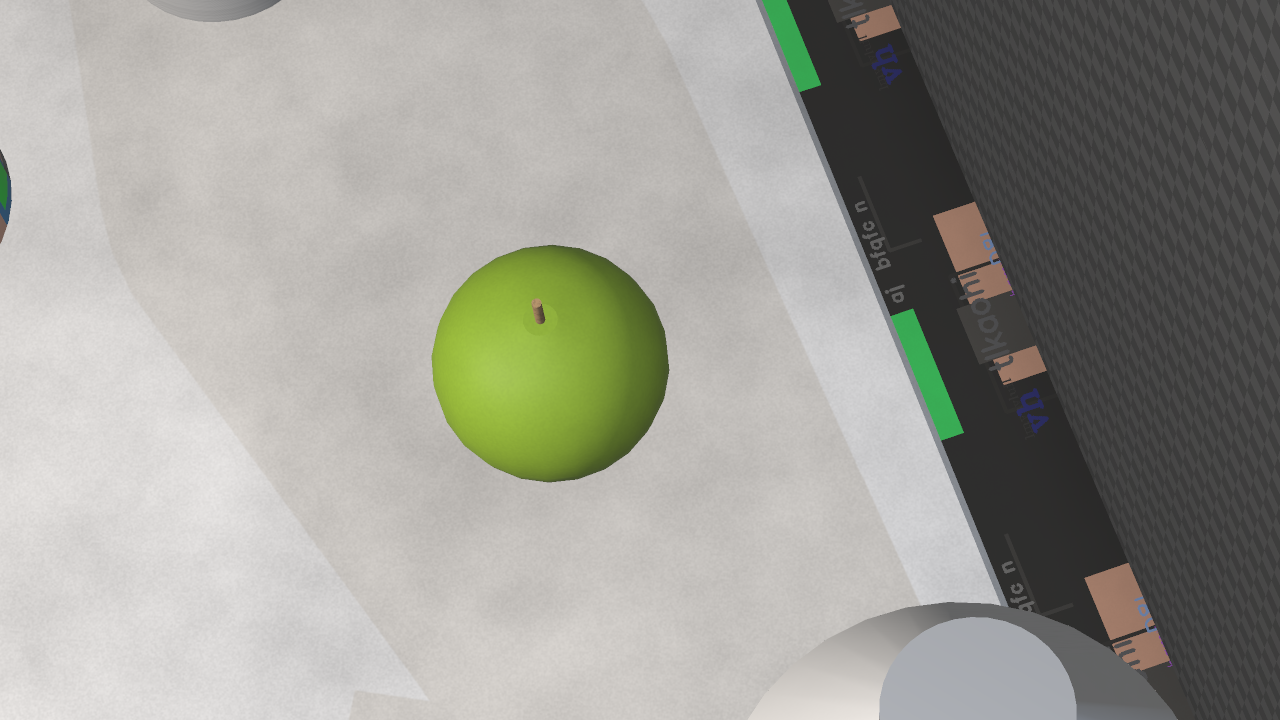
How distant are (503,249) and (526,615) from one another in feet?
0.343

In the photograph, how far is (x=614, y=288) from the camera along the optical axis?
80.9 centimetres

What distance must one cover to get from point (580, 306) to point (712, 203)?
0.083m

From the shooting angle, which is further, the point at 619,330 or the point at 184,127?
the point at 184,127

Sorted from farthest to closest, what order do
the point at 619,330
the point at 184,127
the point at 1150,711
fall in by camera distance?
the point at 184,127 → the point at 619,330 → the point at 1150,711

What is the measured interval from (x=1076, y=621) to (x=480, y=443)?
845 millimetres

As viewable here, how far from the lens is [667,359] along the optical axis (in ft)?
2.688

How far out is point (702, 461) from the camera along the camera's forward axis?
2.762ft

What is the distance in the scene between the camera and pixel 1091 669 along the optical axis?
0.551 meters

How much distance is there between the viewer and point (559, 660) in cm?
82.3

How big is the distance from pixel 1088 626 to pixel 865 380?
0.786 metres

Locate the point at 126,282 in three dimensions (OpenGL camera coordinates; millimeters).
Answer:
(-140, 21, -873)

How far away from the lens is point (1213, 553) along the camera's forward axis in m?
1.425

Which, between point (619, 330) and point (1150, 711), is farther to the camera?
point (619, 330)

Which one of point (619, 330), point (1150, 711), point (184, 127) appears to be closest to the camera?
point (1150, 711)

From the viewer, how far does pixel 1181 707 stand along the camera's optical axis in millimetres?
1587

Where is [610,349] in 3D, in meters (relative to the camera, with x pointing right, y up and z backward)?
(-0.007, 0.003, -0.800)

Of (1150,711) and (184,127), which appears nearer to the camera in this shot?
(1150,711)

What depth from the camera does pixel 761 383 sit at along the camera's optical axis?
850mm

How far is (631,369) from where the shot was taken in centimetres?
80.3

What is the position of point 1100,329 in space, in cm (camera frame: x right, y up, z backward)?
(21.5, 1.4, -150.1)

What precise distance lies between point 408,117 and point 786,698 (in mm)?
360
